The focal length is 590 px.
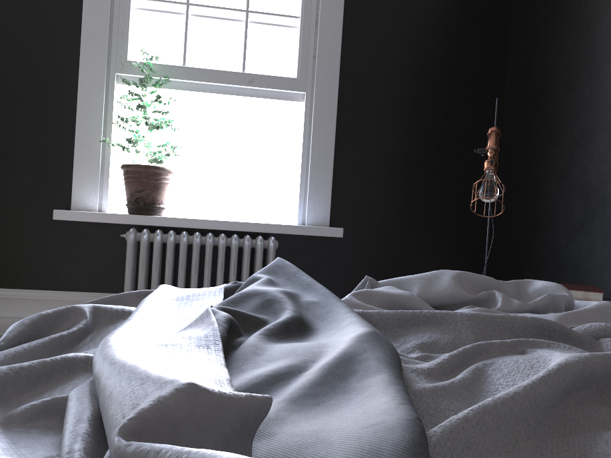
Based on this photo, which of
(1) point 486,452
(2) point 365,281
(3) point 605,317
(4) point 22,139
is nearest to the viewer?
(1) point 486,452

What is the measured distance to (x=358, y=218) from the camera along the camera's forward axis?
15.1 feet

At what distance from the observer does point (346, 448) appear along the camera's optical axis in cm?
60

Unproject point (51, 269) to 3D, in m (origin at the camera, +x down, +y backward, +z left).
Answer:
(0.29, -4.25, 1.82)

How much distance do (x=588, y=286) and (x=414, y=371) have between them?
217cm

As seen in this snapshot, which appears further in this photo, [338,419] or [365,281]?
[365,281]

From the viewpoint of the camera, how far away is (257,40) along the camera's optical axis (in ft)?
14.3

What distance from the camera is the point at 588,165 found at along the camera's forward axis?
11.9 feet

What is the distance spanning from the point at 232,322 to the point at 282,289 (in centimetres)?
34

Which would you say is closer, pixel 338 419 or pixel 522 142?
pixel 338 419

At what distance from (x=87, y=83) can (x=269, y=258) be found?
1.76m

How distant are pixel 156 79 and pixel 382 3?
182cm

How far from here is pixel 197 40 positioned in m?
4.29

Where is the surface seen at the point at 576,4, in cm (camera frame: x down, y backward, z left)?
(-146, -385, -177)

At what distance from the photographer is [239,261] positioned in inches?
176

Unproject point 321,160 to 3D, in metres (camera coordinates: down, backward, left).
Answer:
(-0.51, -4.39, -0.12)

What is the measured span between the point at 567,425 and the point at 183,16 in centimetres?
406

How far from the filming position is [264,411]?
0.57 meters

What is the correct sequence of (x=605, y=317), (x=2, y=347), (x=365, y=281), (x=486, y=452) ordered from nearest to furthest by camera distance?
(x=486, y=452)
(x=2, y=347)
(x=605, y=317)
(x=365, y=281)

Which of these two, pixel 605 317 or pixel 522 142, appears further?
pixel 522 142

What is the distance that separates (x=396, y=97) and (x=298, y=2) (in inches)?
40.3

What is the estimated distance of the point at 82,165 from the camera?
4135 millimetres

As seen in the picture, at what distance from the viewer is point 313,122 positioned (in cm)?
438
